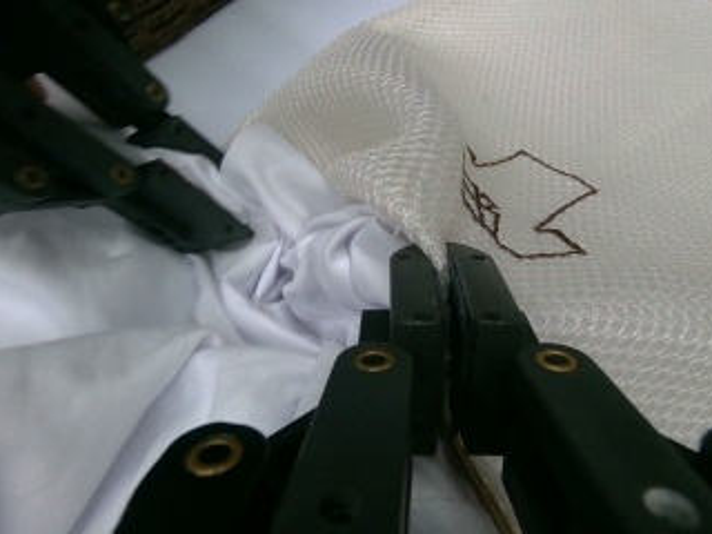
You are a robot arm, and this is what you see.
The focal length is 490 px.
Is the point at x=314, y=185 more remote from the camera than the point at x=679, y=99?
No.

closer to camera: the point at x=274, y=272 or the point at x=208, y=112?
The point at x=274, y=272.

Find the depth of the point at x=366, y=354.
~7.3 centimetres.

